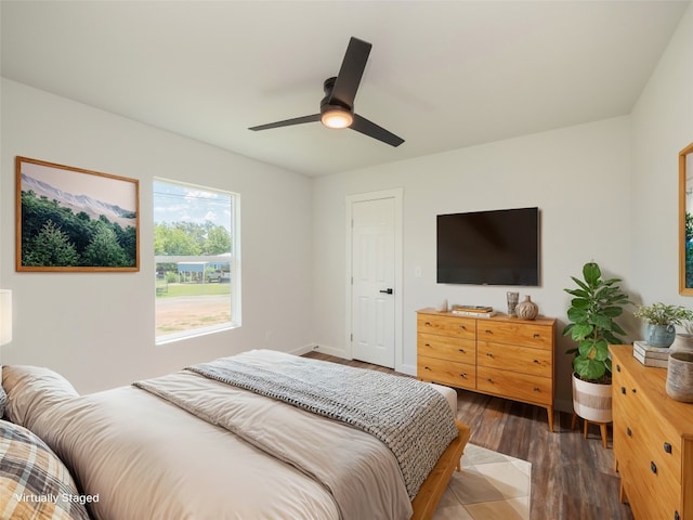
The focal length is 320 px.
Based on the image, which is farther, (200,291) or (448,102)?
(200,291)

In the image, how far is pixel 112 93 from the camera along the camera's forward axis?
2.33 metres

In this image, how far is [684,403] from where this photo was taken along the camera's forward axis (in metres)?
1.18

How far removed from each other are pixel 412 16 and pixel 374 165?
8.19 ft

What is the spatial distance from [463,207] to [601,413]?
2.12m

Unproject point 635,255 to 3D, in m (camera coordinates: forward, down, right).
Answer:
(2.53, -0.04, 2.30)

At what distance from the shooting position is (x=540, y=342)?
2607mm

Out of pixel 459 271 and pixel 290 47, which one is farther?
pixel 459 271

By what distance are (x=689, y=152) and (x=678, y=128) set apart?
23 cm

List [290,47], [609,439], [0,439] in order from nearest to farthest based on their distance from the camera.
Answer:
[0,439] → [290,47] → [609,439]

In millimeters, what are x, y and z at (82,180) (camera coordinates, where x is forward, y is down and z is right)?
(2490, -625, -2070)

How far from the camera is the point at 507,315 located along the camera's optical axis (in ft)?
10.0

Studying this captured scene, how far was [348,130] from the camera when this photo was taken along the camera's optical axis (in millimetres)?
2941

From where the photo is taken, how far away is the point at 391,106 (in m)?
2.49

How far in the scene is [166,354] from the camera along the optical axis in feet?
9.91

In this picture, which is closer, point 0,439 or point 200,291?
point 0,439

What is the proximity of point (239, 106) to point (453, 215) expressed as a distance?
7.68 ft

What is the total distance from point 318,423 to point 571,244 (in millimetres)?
2780

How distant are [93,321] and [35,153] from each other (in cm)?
130

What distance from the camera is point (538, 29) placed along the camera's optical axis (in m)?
1.68

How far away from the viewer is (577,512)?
1.72 metres

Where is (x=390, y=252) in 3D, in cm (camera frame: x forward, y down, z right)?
(401, -9, 55)

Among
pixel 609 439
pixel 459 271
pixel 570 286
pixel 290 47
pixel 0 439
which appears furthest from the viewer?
pixel 459 271
